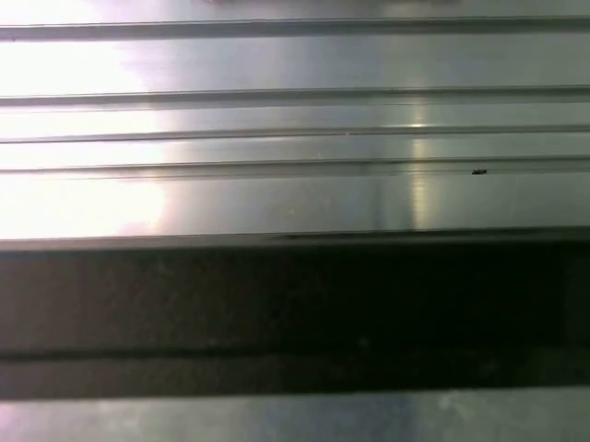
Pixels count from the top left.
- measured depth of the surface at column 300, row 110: 208 millimeters
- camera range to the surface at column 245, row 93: 205 millimeters
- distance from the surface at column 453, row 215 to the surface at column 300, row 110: 107 millimeters
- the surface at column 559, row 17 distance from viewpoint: 205 millimeters
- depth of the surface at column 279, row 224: 212 millimeters
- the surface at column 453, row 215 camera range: 212 millimeters
